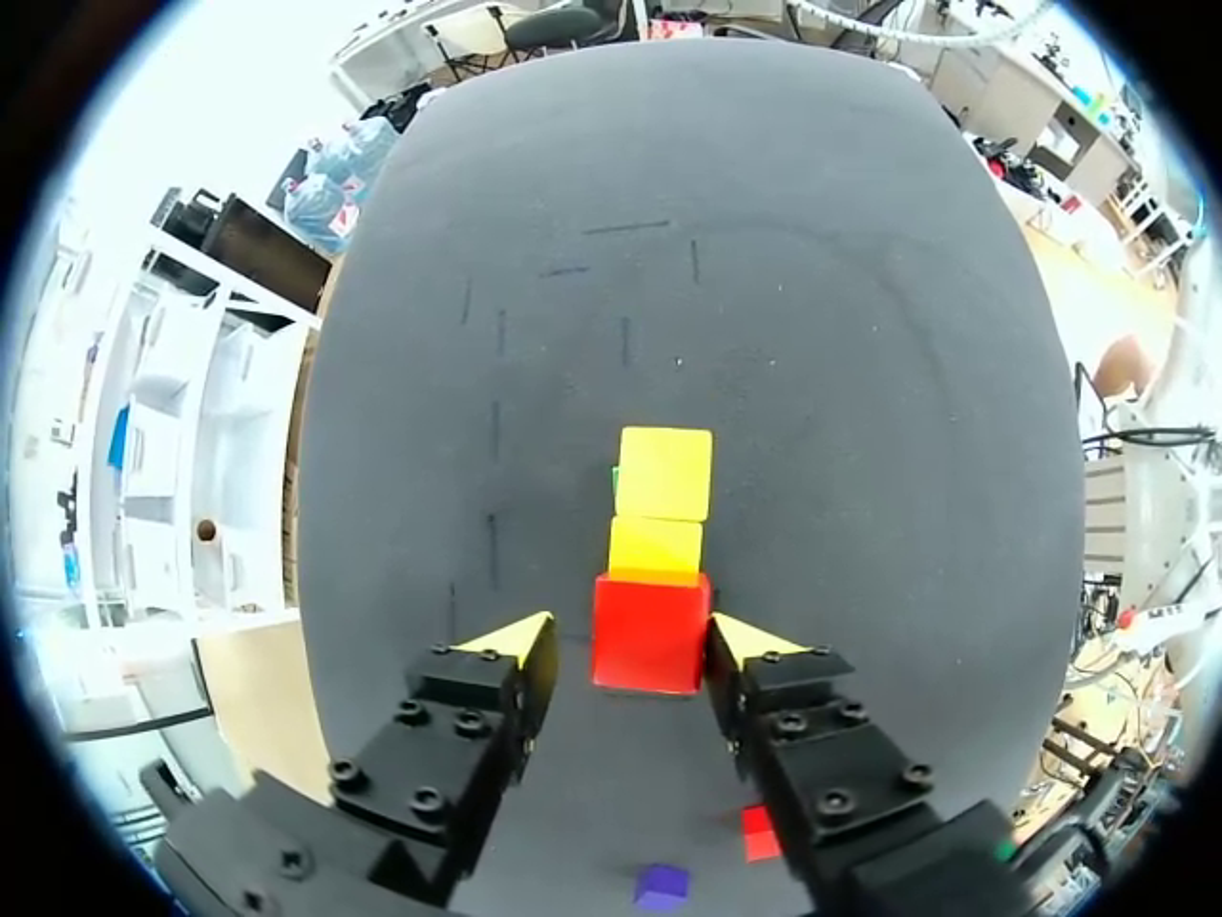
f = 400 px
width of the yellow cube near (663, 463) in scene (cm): 3.0
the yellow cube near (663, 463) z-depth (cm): 13.3
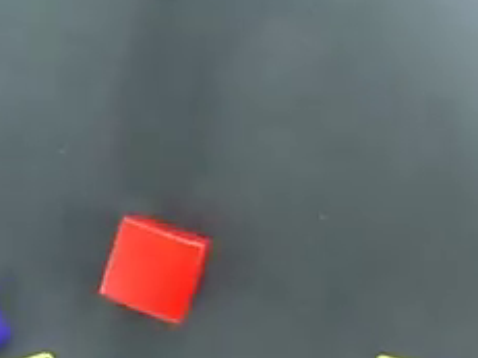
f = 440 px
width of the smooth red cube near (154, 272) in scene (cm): 3.2
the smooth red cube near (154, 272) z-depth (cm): 14.7
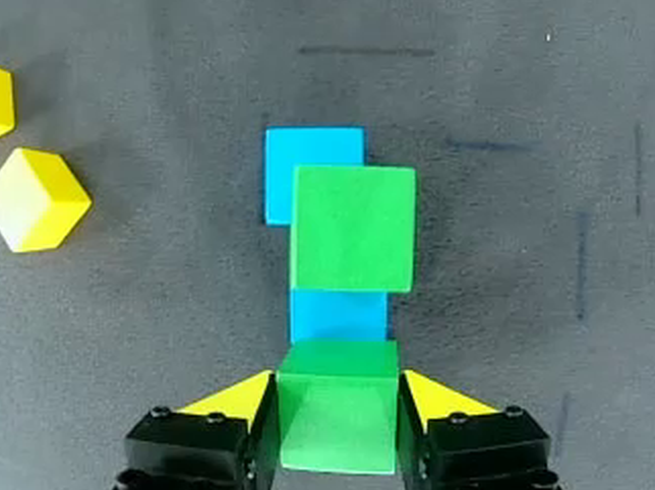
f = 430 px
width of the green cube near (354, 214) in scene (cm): 2.9
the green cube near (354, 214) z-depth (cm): 10.1
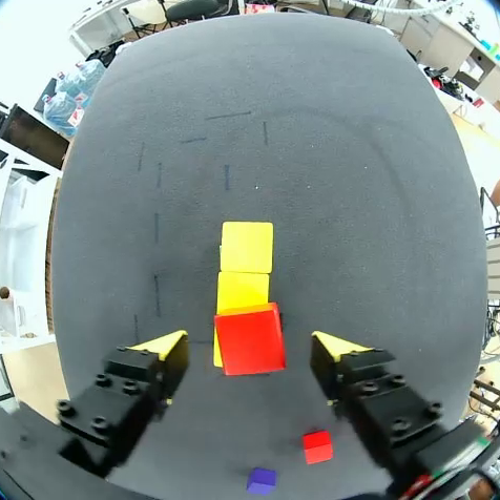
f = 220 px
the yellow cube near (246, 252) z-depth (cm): 13.1
